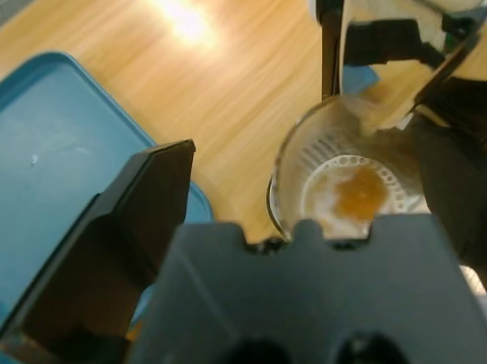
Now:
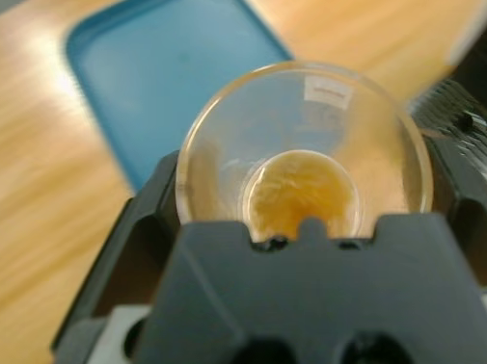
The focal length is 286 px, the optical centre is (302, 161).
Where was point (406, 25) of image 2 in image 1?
[279, 63]
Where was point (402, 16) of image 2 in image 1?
[274, 54]
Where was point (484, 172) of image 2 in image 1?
hidden
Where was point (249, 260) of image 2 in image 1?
on the gripper
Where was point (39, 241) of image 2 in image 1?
out of view
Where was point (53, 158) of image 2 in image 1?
out of view
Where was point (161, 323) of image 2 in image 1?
on the gripper
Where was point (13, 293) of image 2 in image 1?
out of view
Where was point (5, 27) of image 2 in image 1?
out of view
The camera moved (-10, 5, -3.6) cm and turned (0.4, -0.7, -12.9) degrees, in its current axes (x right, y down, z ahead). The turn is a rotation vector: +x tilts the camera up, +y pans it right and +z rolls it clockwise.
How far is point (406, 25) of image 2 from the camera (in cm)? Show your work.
In image 1: (279, 63)
Lens distortion: small
Corrected for the turn = (279, 63) rotated by (-0.4, 0.7, 12.9) degrees = (305, 63)
Disparity in x = 305 - 406 = -101 px
Pixels from centre = 305 - 302 = 3 px
Depth = (focal length · move right - pixels from centre · move ahead) / disparity = (286 · (-10) - 3 · (-3.6)) / (-101) = (-2860 - (-10.8)) / (-101) = -2849.2 / (-101) = 28.2 cm
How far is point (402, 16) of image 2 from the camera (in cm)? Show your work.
In image 1: (274, 54)
Lens distortion: small
Corrected for the turn = (274, 54) rotated by (-0.4, 0.7, 12.9) degrees = (302, 53)
Disparity in x = 302 - 402 = -100 px
Pixels from centre = 302 - 302 = 0 px
Depth = (focal length · move right - pixels from centre · move ahead) / disparity = (286 · (-10) - 0 · (-3.6)) / (-100) = (-2860 - 0) / (-100) = -2860 / (-100) = 28.6 cm
